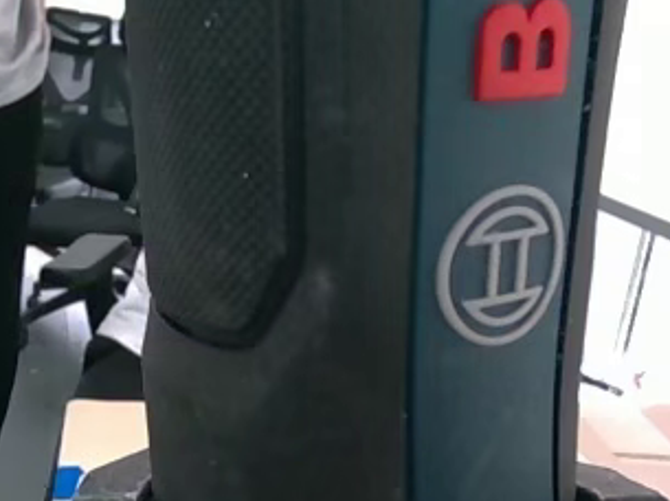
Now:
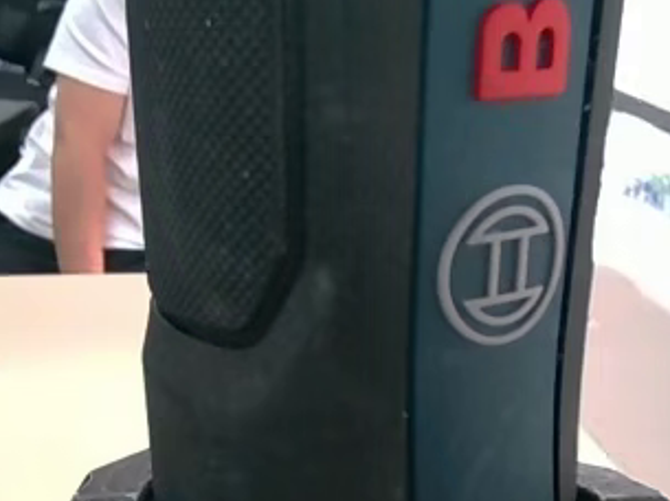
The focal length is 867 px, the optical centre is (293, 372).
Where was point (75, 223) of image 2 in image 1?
hidden
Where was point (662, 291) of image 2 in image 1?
out of view
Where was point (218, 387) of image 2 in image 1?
on the gripper
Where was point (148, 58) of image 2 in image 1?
on the gripper
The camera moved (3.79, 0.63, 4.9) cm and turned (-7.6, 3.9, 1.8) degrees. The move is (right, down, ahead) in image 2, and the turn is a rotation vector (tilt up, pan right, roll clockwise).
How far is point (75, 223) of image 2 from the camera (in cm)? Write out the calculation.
In image 1: hidden, so can't triangulate
Estimated depth ≈ 115.4 cm
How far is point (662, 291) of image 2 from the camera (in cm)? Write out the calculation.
In image 1: out of view, so can't triangulate
Estimated depth ≈ 70.1 cm
